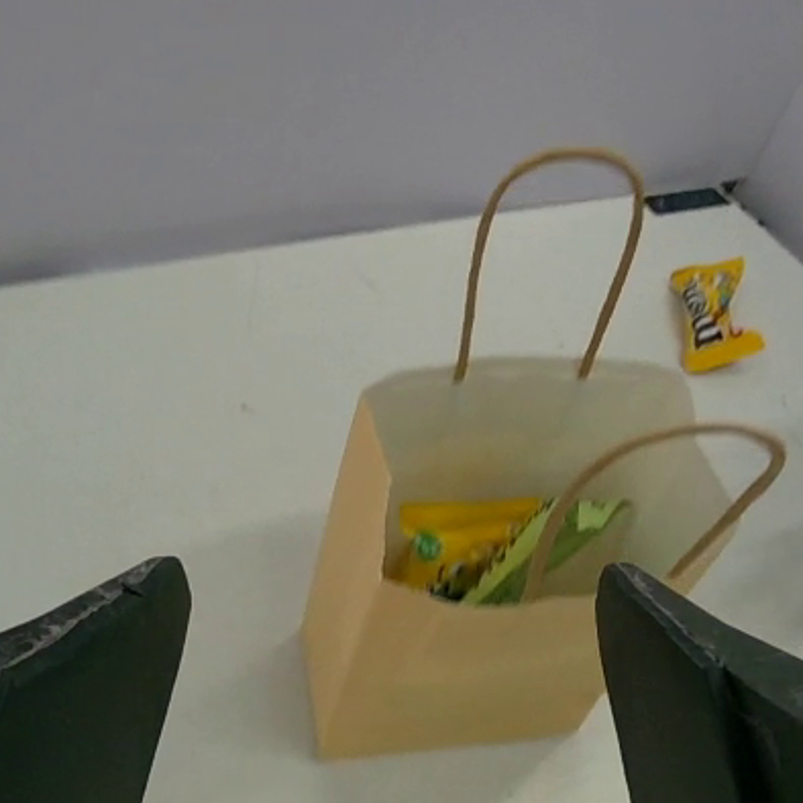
How much more must the gripper move forward for its fingers to be level with the yellow packet at <461, 537>? In millimetres, please.
133 mm
Distance, please: fingertips to the green packet at <571, 532>. In millimetres, please.
218 mm
Which way to the yellow packet at <461, 537> from the tool tip, left or right?
right
